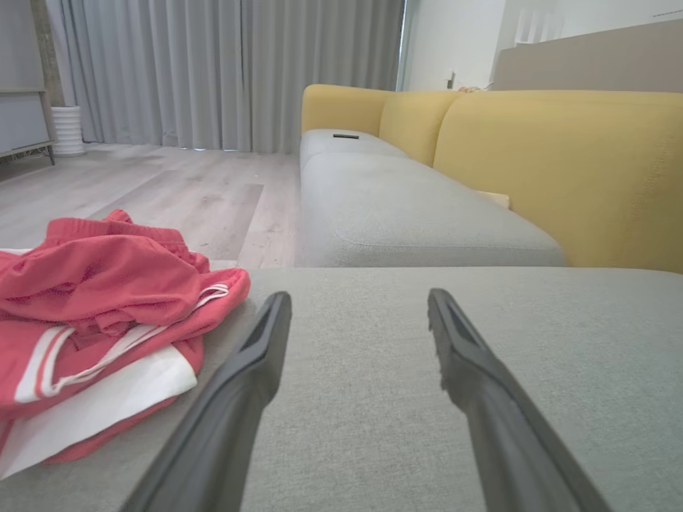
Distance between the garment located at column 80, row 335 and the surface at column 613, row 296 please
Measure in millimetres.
~586 mm
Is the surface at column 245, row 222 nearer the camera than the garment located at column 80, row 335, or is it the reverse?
the garment located at column 80, row 335
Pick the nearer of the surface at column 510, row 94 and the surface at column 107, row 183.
the surface at column 510, row 94
